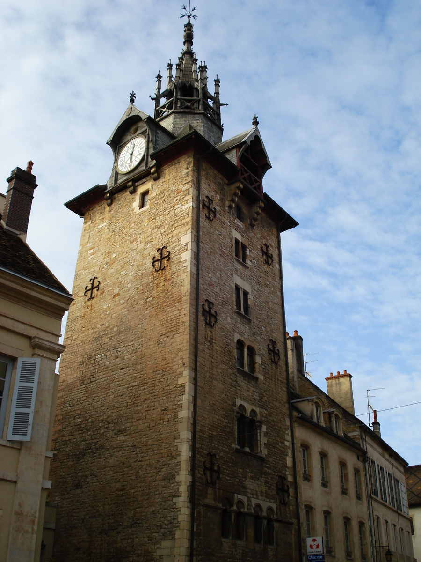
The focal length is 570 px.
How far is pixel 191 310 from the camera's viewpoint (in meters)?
17.5

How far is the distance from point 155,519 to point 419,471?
34.0 meters

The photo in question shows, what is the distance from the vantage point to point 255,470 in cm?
1781

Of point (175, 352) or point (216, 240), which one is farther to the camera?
point (216, 240)

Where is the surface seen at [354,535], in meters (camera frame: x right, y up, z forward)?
(5.81, -10.25, 23.03)

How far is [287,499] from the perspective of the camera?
743 inches

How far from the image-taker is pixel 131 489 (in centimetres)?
1609

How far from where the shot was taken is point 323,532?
20859mm

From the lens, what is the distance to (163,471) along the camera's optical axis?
613 inches

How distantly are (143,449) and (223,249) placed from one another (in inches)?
297

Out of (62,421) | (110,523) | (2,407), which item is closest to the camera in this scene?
(2,407)

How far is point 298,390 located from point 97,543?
38.7ft

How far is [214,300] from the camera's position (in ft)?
61.7

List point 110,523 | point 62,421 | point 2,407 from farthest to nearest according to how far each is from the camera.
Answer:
point 62,421, point 110,523, point 2,407

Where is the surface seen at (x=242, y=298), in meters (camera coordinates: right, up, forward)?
(1.14, -0.63, 20.59)

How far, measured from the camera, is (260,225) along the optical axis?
934 inches

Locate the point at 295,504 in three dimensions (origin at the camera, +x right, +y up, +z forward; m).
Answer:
(2.86, -7.53, 19.20)

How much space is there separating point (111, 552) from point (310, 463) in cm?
865

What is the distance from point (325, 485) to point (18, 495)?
1460cm

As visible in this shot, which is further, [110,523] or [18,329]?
[110,523]

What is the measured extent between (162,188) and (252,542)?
40.1ft

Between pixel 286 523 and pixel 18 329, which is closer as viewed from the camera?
pixel 18 329

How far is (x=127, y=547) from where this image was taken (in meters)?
15.4
